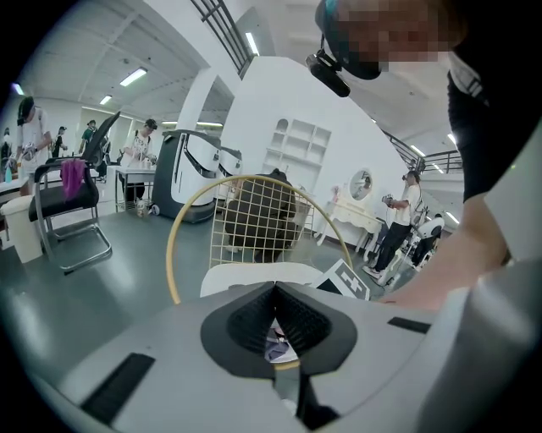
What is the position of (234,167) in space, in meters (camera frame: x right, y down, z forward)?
(-0.637, -0.825, 1.956)

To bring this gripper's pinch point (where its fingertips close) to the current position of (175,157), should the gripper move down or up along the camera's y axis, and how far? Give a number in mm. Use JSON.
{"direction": "up", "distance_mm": 719}

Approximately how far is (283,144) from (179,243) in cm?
204.0

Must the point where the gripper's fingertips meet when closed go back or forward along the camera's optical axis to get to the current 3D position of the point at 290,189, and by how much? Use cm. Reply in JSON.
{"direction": "forward", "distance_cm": 40.8}

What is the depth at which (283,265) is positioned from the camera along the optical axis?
460mm

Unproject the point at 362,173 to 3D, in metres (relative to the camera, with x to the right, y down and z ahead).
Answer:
(1.641, -0.823, 2.008)

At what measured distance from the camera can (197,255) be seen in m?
1.020

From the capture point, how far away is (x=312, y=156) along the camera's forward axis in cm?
204.3

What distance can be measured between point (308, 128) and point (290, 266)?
2.333 metres

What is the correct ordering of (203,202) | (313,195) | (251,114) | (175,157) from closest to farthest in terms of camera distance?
(175,157), (203,202), (313,195), (251,114)

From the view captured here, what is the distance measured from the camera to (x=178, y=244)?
1.026m

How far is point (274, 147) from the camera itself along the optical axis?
80.88 inches

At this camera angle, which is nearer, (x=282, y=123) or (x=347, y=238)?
(x=282, y=123)

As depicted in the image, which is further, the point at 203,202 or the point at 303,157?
the point at 303,157

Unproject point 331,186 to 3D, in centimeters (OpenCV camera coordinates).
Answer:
(102.0, -56.3, 210.6)

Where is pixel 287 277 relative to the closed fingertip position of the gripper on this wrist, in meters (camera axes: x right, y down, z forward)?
(0.040, 0.149, 0.302)

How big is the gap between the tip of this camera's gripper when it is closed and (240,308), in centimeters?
4.6

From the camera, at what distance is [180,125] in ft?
4.737

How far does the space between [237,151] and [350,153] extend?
6.437ft

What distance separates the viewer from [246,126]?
6.874 feet

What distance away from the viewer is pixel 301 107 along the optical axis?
1863mm

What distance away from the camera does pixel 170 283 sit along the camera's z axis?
166 mm

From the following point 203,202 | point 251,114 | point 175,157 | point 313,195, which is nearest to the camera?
point 175,157

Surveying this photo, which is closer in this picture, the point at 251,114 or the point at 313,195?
the point at 313,195

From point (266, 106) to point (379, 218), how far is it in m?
3.099

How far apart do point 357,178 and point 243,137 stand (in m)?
2.243

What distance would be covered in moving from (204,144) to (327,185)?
76.36 inches
